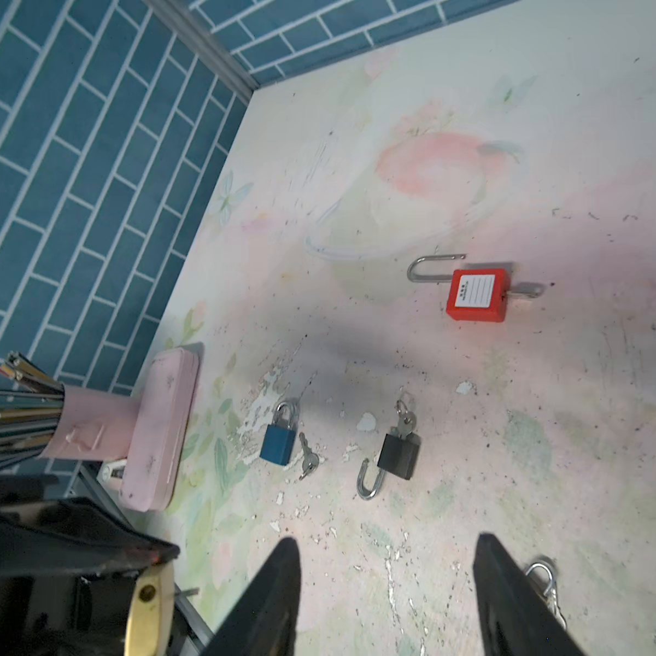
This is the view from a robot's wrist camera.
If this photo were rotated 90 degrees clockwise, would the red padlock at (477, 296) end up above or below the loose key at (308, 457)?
Below.

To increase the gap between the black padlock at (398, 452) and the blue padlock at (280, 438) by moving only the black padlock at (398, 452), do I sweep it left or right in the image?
Right.

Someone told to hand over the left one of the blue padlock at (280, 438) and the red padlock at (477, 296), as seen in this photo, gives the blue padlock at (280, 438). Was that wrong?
No.

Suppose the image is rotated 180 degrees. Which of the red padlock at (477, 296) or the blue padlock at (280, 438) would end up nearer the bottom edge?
The red padlock.

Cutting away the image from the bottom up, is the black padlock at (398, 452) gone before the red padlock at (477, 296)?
Yes.

